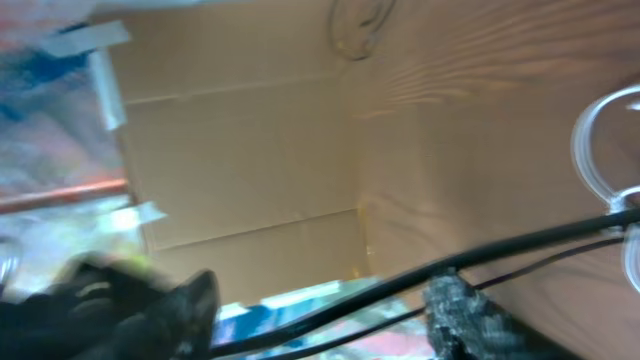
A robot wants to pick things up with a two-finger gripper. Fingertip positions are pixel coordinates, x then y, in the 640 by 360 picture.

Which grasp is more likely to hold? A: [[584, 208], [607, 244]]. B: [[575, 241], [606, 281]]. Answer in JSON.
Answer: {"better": "A", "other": "finger_hits_object"}

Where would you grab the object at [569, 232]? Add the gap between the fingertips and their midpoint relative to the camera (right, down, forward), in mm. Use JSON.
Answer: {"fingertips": [[561, 213], [587, 250]], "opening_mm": 38, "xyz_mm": [239, 49, 299]}

